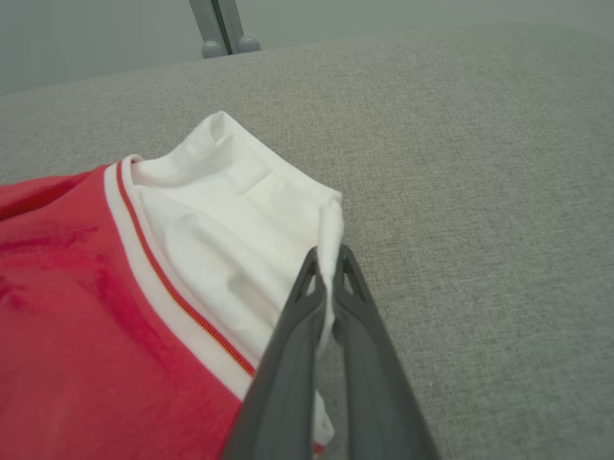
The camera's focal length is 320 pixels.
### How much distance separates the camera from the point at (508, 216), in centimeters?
Roughly 14.9 cm.

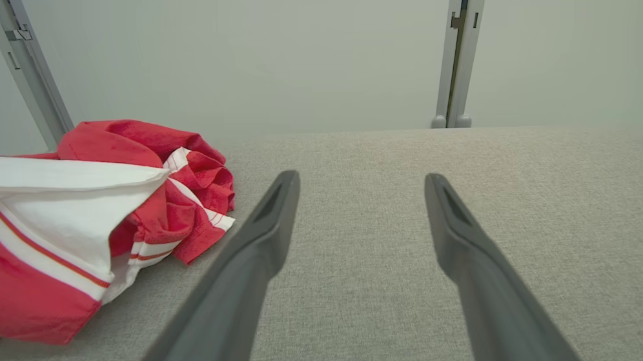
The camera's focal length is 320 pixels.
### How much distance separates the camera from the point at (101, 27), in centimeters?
Roughly 74.0 cm.

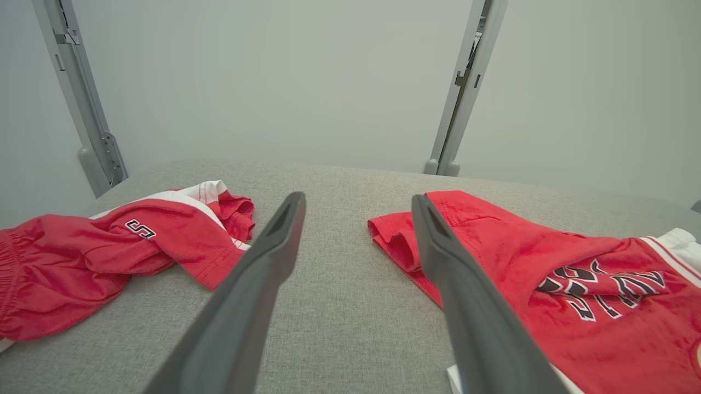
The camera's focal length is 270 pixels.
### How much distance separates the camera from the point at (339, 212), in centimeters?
Roughly 33.3 cm.

